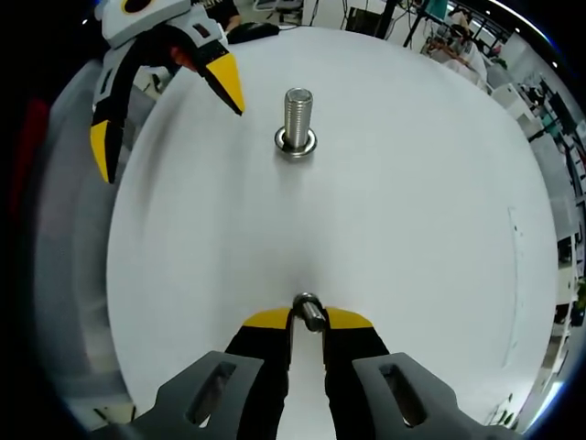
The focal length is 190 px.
(1) How far does the camera sit from the surface at [233, 324]? A rough figure will do.
Solution: approximately 133 millimetres
(2) Along the optical axis, what's the offset from the surface at [159, 171] to the surface at [440, 130]? A rough figure will do.
Solution: approximately 38 millimetres
(3) Tell which is farther away: the surface at [298, 257] or the surface at [362, 129].
Solution: the surface at [362, 129]
(4) Does the surface at [424, 291] lie beyond 200 millimetres of the camera? Yes or no?
Solution: no
